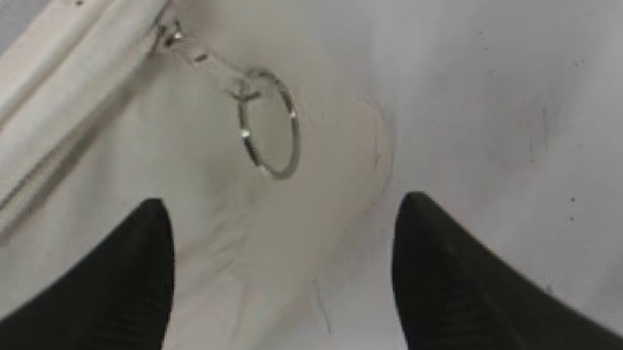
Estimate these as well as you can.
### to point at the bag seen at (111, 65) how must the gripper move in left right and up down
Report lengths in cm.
left 3.4 centimeters / up 3.8 centimeters

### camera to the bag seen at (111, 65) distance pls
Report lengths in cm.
11.1 centimeters

